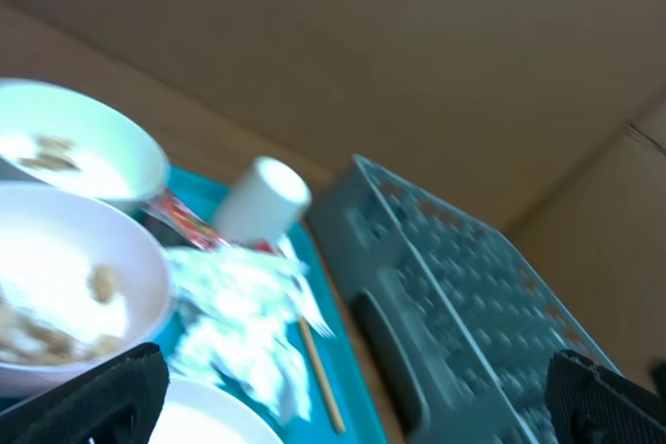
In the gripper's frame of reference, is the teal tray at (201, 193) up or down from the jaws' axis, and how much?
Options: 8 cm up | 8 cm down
8 cm down

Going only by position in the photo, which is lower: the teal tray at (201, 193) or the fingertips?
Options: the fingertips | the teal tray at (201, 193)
the fingertips

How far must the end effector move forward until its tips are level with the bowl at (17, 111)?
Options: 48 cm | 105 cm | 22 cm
22 cm

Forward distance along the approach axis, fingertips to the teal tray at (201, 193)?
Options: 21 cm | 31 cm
31 cm

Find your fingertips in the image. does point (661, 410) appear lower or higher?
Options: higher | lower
lower

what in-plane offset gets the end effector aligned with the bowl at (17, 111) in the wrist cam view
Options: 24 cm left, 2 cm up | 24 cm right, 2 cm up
24 cm left, 2 cm up

